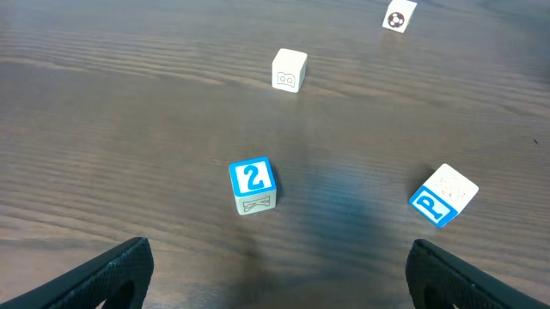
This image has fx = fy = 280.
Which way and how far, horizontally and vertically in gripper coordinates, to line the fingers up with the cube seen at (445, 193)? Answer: right: 0.122 m and down: 0.040 m
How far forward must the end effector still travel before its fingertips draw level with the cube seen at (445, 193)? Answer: 0.096 m
